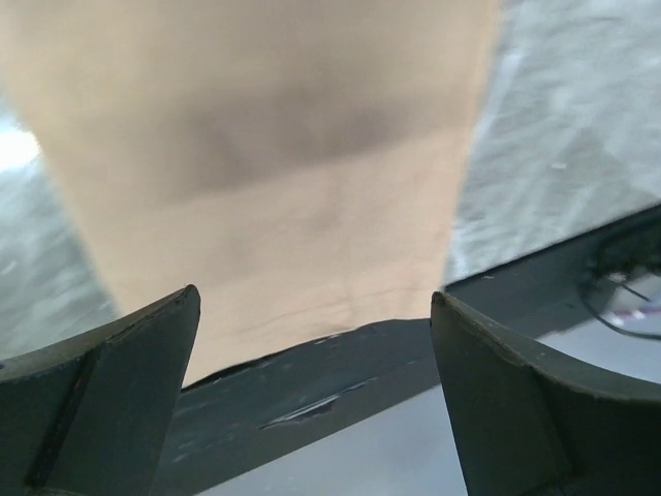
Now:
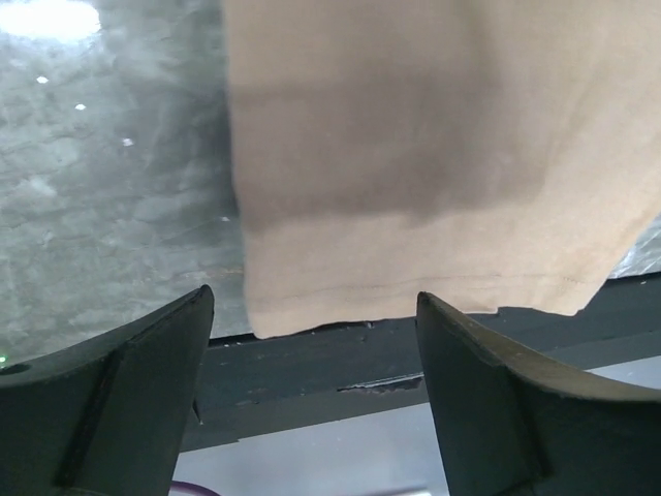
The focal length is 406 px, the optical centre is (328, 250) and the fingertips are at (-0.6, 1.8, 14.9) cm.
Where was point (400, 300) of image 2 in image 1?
[273, 337]
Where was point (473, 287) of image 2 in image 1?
[328, 313]
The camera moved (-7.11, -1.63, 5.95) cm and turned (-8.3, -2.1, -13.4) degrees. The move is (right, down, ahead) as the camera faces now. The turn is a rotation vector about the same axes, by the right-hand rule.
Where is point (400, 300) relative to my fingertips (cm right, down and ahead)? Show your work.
In image 1: (273, 337)
Lens distortion: small
With the camera's turn undone = (273, 337) rotated by (8.3, 2.1, 13.4) degrees = (277, 264)
Shift in x = 277 - 400 = -123 px
Pixels from centre = 277 - 328 = -51 px
Depth = (focal length * move right - pixels from centre * move ahead) / shift = (406 * (-7.11) - (-51) * 5.95) / (-123) = (-2886.66 - (-303.45)) / (-123) = -2583.21 / (-123) = 21.0 cm
Right of the camera = (x - centre x) * depth / focal length = (400 - 328) * 21.0 / 406 = 3.7 cm
Down from the camera = (y - centre y) * depth / focal length = (300 - 250) * 21.0 / 406 = 2.6 cm
Offset = (right, down, depth) - fingertips = (3.7, 2.6, 21.0) - (-0.6, 1.8, 14.9) = (4.3, 0.8, 6.1) cm
Between the fingers? no
